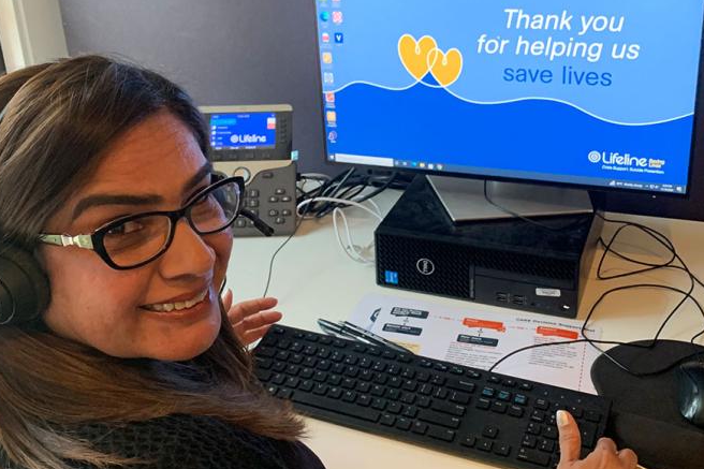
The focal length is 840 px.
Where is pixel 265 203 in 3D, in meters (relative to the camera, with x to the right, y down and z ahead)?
(-0.15, -0.06, 1.51)

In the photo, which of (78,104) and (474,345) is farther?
(474,345)

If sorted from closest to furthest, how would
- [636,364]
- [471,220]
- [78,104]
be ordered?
[78,104] → [636,364] → [471,220]

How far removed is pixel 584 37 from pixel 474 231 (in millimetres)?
325

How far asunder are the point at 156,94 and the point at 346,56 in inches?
22.0

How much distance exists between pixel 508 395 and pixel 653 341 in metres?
0.26

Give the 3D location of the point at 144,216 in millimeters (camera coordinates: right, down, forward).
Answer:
(-188, -16, 765)

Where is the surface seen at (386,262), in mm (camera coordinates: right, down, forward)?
(55, 44, 1326)

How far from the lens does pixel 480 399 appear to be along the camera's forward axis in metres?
1.04

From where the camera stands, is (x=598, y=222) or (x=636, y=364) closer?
(x=636, y=364)

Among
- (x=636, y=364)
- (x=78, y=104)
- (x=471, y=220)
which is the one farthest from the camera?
(x=471, y=220)

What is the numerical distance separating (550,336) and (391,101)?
44cm

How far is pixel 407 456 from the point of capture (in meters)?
1.00

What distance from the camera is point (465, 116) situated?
1.30 m

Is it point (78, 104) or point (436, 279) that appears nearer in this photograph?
point (78, 104)

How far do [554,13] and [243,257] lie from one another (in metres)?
0.65

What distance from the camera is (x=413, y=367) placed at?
1098 mm

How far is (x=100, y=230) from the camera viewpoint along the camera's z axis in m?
0.73

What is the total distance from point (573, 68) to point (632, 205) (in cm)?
37

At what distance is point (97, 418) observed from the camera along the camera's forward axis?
2.38 ft

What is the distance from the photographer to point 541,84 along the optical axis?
1.24 metres

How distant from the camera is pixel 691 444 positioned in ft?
3.20

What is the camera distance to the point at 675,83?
1.16m
